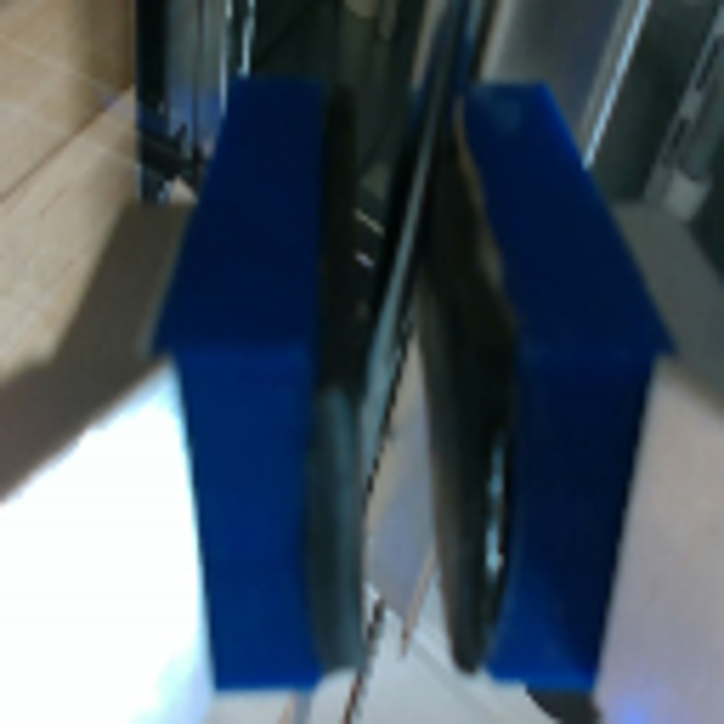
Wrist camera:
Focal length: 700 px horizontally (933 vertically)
Prompt: What's the distance from my viewpoint to pixel (36, 93)?
Response: 18.1 centimeters

Prompt: Guess how far pixel (98, 127) is from the lens.
Response: 21.0 centimeters

Prompt: Pixel (53, 206) is how far from pixel (161, 65)?
Response: 4.4 centimeters

Prompt: Guess how far pixel (161, 65) is from the lens.
Response: 20.6 centimeters

Prompt: Based on this photo, what's the distance between pixel (178, 31) and pixel (36, 93)?
Response: 4.2 centimeters

Prompt: What's the range from the camera to pixel (53, 206)?
Response: 20.3 centimeters

Prompt: distance pixel (98, 127) and pixel (76, 229)
Response: 2.5 centimeters

